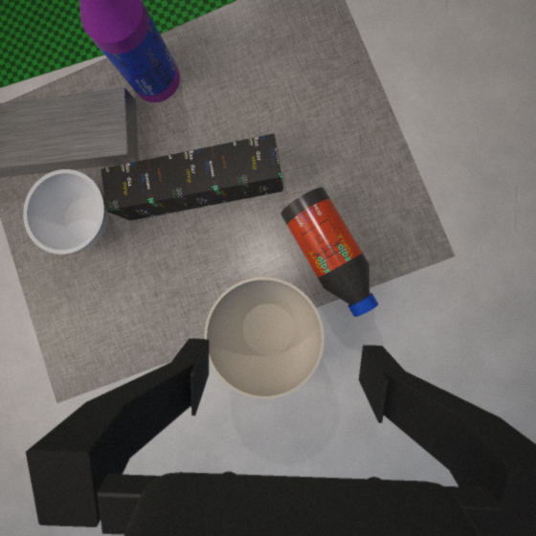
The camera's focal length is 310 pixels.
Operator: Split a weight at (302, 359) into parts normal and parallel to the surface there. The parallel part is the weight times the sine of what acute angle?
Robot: About 64°.
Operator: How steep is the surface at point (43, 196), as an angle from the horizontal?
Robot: About 68°.
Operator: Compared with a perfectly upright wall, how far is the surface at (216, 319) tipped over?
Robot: About 17°.
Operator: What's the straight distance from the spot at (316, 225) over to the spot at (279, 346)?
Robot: About 15.1 cm.
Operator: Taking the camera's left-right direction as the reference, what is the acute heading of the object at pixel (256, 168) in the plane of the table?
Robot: About 10°.
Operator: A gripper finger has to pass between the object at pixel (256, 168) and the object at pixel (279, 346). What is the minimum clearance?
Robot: About 10.2 cm.
